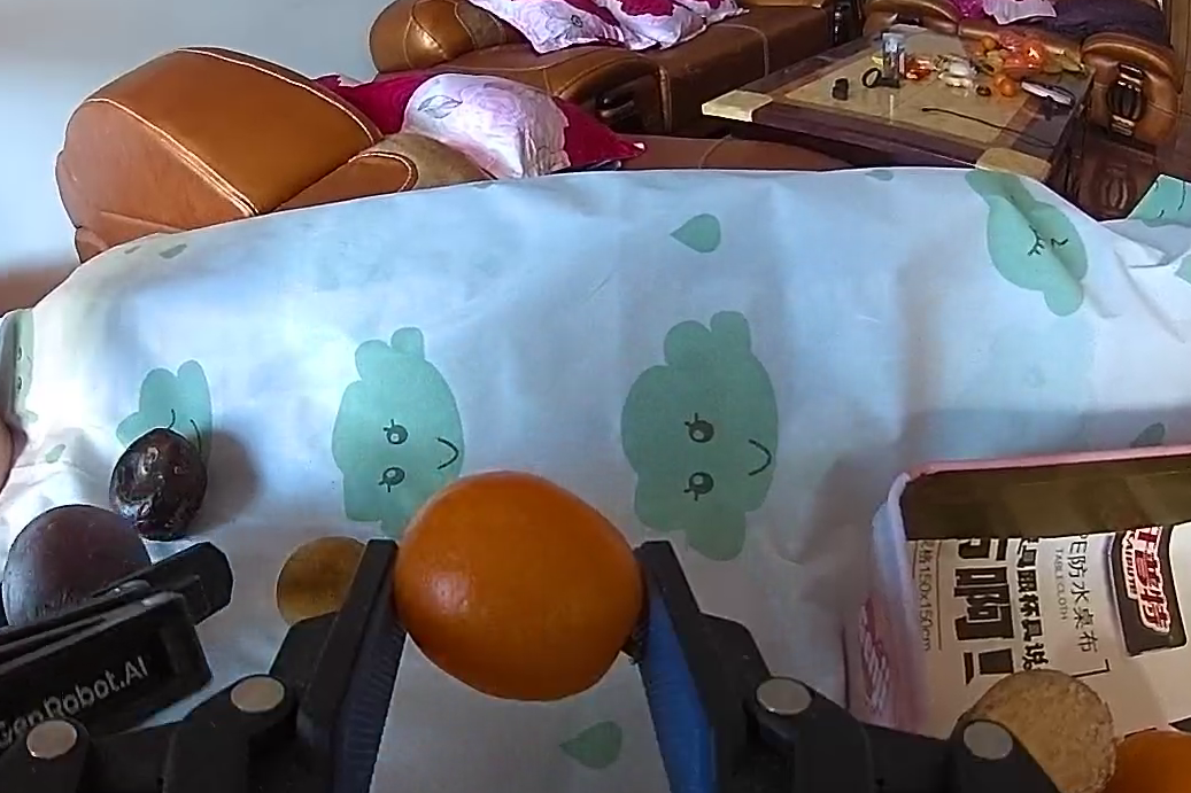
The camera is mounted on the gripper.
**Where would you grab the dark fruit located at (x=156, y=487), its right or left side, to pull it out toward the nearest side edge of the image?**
left

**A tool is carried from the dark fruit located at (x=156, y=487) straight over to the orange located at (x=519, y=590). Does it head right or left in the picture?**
right

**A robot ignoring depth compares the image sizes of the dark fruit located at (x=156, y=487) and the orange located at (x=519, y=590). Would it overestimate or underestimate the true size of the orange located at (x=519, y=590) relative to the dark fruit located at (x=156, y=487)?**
overestimate

